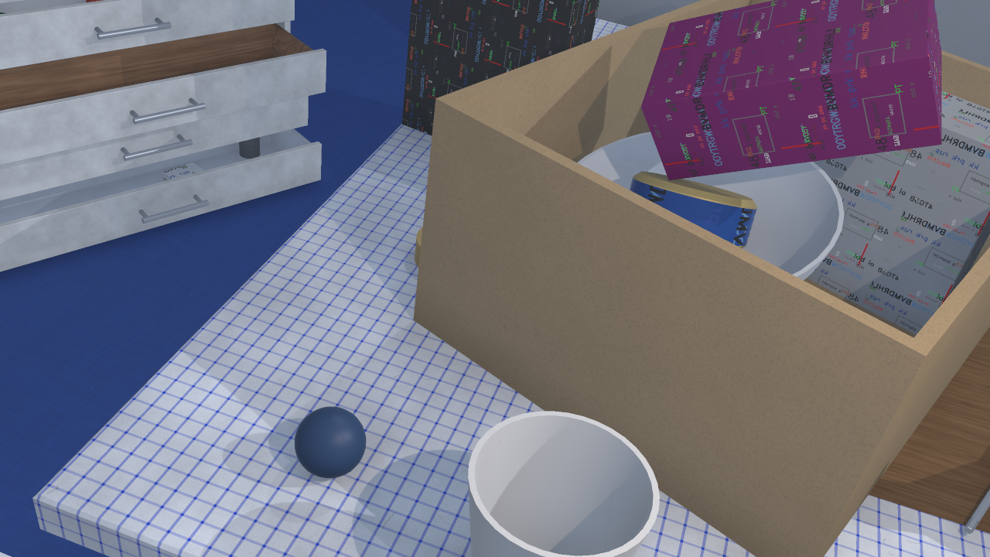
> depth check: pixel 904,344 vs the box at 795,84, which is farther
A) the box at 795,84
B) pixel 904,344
A
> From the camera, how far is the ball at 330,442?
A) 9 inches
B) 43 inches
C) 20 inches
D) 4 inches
C
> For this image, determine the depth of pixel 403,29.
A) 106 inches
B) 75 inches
A
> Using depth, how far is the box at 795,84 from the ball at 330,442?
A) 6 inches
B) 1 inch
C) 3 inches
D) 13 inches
D
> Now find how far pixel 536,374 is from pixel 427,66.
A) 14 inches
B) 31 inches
A
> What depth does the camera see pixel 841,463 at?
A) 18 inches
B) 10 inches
A
